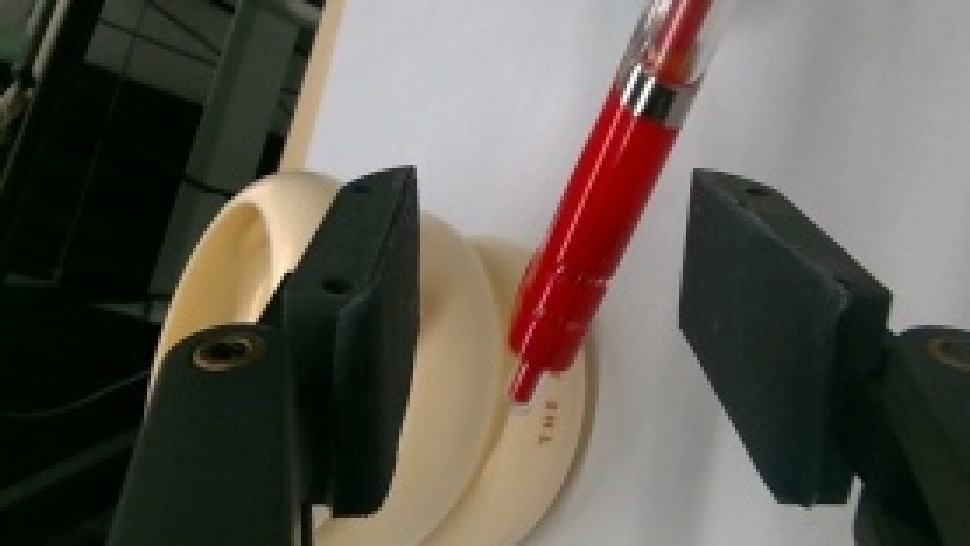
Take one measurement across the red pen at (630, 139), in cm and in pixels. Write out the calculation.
Actual span: about 1.1 cm
Endpoints: (596, 123), (666, 156)
Span in the image = sqrt((666 - 596)^2 + (156 - 123)^2) = 77 px
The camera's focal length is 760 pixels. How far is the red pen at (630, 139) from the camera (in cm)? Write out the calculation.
Depth = focal length * actual span / span in the image = 760 * 1.1 / 77 = 10.9 cm
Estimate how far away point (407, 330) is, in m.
0.099
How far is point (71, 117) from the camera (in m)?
1.591
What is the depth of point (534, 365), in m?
0.120
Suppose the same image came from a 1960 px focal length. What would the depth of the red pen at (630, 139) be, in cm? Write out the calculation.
Depth = focal length * actual span / span in the image = 1960 * 1.1 / 77 = 28.0 cm
